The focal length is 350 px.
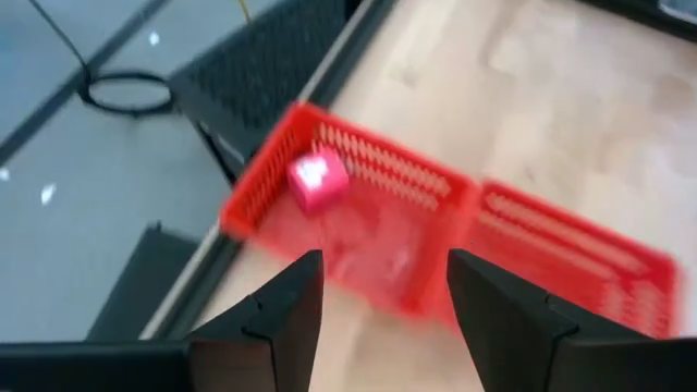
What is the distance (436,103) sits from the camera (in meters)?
0.345

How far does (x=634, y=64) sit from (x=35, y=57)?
5.995 ft

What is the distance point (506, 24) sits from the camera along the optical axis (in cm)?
39.0

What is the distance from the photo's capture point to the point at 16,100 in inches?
49.54

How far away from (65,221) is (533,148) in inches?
51.82

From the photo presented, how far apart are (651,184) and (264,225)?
35.6 cm

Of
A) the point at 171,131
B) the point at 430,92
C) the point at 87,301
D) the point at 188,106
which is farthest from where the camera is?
the point at 171,131

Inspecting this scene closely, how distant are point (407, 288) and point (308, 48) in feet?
1.602

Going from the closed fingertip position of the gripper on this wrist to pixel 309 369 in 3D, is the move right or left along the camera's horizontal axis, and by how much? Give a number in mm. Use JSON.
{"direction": "left", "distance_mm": 20}

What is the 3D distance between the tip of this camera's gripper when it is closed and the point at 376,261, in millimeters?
172

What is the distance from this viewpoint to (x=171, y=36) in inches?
55.35

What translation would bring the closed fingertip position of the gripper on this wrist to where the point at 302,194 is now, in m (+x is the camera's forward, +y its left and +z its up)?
(0.161, 0.048, 0.023)

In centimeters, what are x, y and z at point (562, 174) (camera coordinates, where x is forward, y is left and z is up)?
(32.5, -19.6, 2.3)

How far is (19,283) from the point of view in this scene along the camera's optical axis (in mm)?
1015

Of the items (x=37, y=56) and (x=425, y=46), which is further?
(x=37, y=56)

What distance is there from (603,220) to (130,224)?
121.4 cm

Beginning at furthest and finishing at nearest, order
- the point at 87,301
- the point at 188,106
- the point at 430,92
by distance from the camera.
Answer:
the point at 87,301 > the point at 188,106 > the point at 430,92

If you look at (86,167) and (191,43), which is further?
(191,43)

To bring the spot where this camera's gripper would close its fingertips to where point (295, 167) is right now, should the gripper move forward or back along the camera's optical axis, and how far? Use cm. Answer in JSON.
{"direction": "forward", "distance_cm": 16.1}

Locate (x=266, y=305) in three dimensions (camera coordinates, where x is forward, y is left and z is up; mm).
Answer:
(70, 17, -21)

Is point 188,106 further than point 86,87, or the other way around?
point 86,87

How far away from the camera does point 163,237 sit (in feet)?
1.917

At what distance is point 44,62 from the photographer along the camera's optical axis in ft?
4.343

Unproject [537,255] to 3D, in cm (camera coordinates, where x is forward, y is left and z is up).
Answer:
(29.0, -15.4, -4.6)

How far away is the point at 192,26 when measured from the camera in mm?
1429

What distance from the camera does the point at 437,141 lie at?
0.329 meters

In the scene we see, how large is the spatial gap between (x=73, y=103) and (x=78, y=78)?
0.112m
